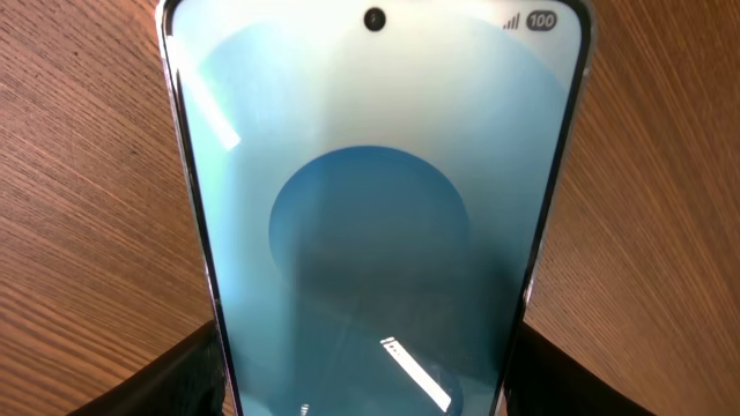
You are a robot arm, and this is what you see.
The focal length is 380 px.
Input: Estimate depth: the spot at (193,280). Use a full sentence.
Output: From the look of it, the spot at (193,280) is 18.1 centimetres from the camera.
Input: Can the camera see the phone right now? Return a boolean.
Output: True
